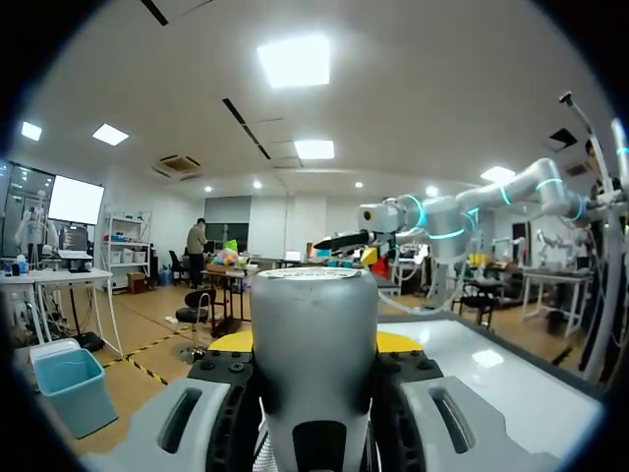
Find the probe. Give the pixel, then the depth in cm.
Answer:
[314, 365], 6.4 cm

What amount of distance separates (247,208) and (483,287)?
5107 millimetres

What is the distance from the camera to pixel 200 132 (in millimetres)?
2289

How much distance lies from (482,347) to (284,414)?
535mm

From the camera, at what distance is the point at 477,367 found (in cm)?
27.1

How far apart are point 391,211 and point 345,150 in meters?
3.020

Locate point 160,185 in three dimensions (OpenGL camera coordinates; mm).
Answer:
(-3778, 1380, -3757)

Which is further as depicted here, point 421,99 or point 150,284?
point 150,284

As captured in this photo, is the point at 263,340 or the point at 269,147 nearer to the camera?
the point at 263,340

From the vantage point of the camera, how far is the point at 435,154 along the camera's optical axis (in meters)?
2.829

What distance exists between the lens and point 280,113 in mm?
2142

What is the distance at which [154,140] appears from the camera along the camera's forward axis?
7.053 feet

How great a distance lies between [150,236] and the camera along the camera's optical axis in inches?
142.32

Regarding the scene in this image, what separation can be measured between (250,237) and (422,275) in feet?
13.400

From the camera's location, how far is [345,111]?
2.107 m

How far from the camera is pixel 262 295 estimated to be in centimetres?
7.1

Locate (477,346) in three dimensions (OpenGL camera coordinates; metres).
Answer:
(0.393, -0.257, -0.358)

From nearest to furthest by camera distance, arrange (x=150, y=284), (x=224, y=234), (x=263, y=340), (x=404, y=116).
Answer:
(x=263, y=340) < (x=404, y=116) < (x=150, y=284) < (x=224, y=234)
